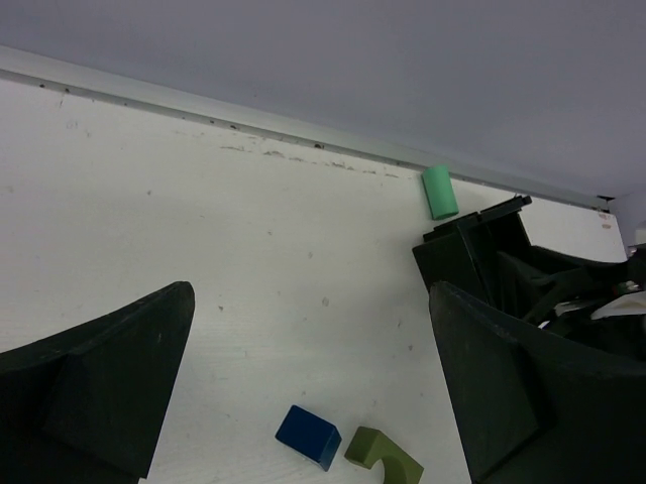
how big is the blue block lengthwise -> The object referred to as the blue block is roughly 5.0 centimeters long.
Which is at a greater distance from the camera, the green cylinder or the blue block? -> Given the green cylinder and the blue block, the farther one from the lens is the green cylinder.
